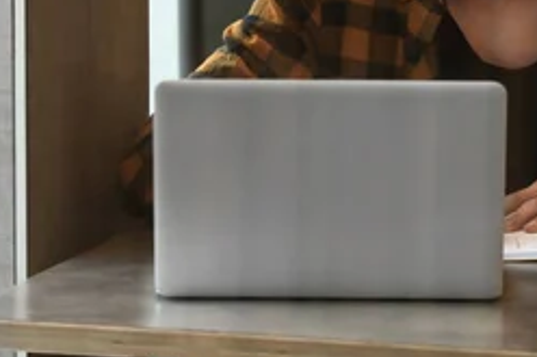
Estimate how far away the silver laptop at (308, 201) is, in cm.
424.2
